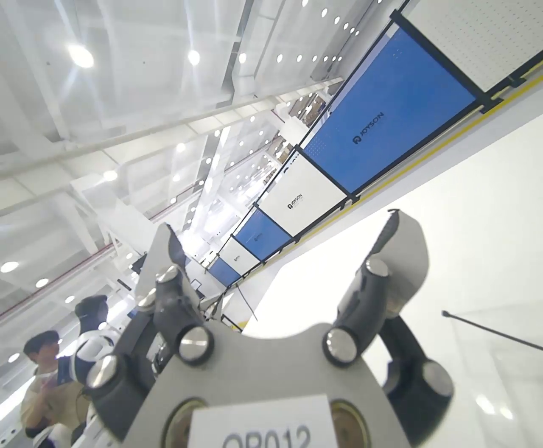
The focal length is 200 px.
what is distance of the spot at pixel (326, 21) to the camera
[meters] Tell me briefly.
Estimated at 6.71 m.
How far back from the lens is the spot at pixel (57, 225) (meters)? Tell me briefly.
About 4.79 m.
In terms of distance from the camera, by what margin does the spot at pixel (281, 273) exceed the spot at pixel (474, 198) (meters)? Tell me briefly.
Something like 0.56 m.
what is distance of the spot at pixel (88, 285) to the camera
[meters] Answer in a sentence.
The depth is 5.88 m.
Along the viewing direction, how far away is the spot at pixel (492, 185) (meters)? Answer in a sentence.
The spot at pixel (492, 185) sits about 0.28 m away.
